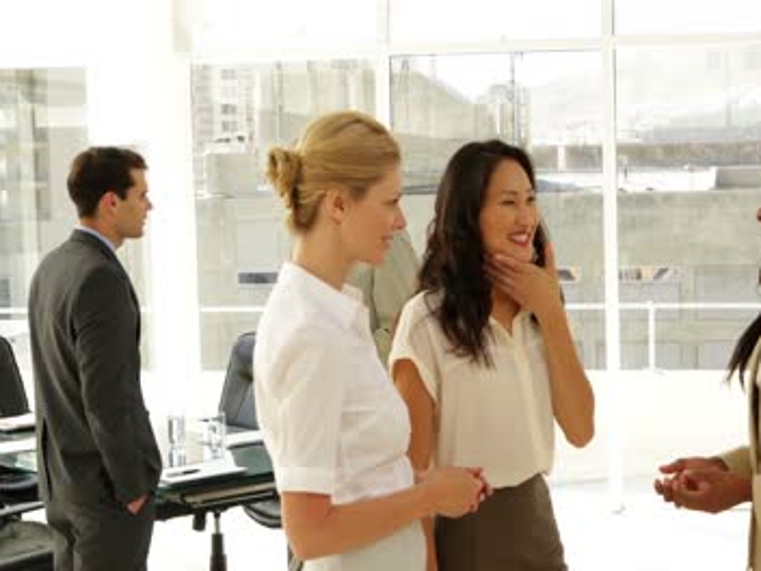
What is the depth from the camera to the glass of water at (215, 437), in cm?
419.1
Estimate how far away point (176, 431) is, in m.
4.215
